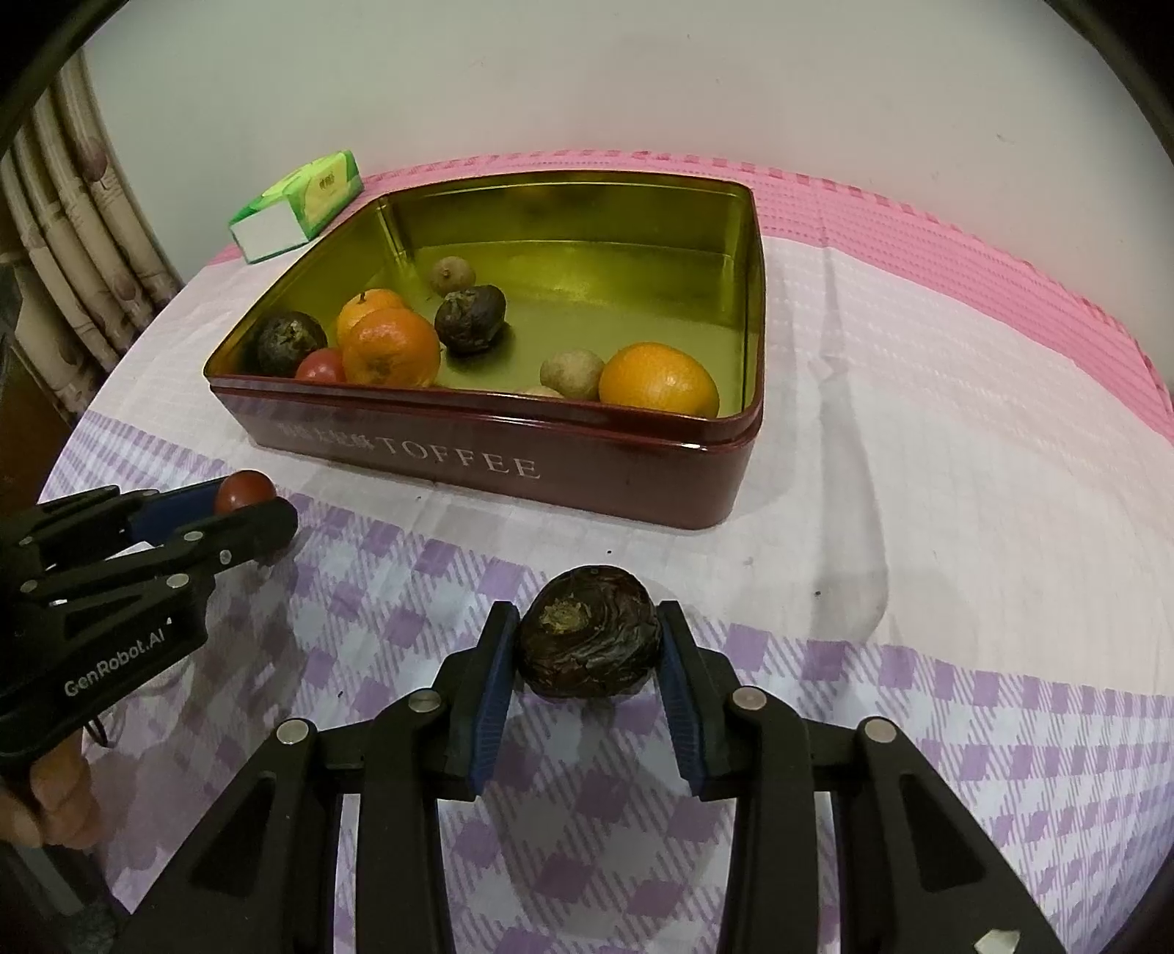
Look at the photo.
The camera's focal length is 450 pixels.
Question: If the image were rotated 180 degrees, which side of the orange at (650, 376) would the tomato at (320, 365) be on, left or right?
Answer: Right.

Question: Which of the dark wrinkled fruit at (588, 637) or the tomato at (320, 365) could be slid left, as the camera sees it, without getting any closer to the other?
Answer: The tomato.

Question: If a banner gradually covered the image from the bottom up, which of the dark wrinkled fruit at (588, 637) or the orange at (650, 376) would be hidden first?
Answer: The dark wrinkled fruit.

